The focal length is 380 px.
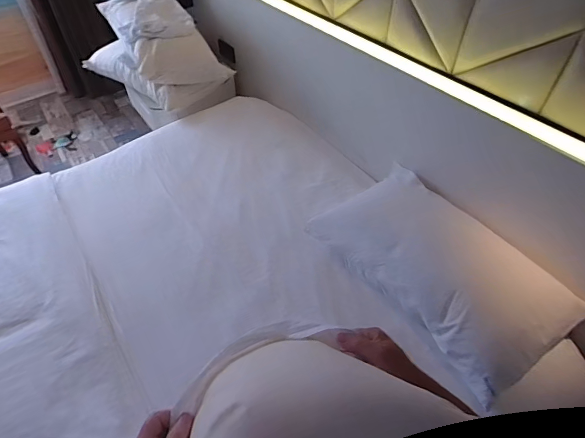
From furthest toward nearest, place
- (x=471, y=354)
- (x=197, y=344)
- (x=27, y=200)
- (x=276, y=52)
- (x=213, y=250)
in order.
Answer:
(x=276, y=52) → (x=27, y=200) → (x=213, y=250) → (x=197, y=344) → (x=471, y=354)

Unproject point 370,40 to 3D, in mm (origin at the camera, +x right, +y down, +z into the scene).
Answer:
(293, -674, 1462)

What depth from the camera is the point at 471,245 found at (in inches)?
48.28

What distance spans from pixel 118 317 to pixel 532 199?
128.6 cm

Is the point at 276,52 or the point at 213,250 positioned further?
the point at 276,52

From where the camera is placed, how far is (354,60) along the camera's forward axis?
1.501m

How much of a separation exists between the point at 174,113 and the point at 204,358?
1.407 m

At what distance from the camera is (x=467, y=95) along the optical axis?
1.192m

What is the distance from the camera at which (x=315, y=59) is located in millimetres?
1661

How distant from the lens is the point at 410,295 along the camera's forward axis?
3.821ft

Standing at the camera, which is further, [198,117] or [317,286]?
[198,117]

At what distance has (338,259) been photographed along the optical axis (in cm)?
130.2

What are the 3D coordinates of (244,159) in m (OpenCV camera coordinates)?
(-0.221, -0.268, 1.721)

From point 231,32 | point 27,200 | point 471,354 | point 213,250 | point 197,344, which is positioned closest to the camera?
point 471,354

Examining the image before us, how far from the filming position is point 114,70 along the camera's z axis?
2.148 meters

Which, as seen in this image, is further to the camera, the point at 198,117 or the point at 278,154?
the point at 198,117

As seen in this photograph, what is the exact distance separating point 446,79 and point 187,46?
4.180 ft

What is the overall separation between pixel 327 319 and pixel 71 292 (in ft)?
2.809

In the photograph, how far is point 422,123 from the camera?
4.466ft

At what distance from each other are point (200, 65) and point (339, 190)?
105.2cm

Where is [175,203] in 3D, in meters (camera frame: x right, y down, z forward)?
(-0.482, -0.063, 1.543)

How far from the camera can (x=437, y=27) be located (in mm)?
1245

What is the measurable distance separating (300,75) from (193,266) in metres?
1.025
